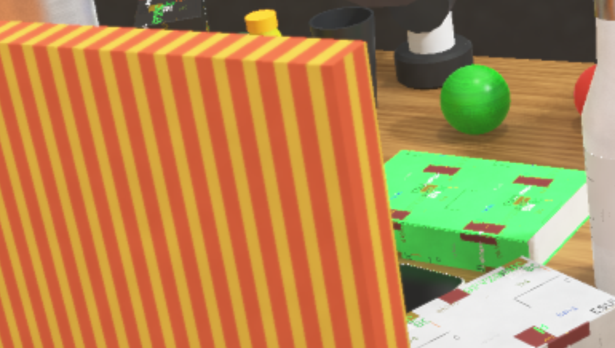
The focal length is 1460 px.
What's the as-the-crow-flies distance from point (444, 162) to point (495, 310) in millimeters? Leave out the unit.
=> 273
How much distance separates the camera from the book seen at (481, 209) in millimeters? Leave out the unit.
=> 1194
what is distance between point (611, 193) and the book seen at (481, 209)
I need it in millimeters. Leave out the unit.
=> 149
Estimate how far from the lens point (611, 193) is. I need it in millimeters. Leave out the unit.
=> 1067
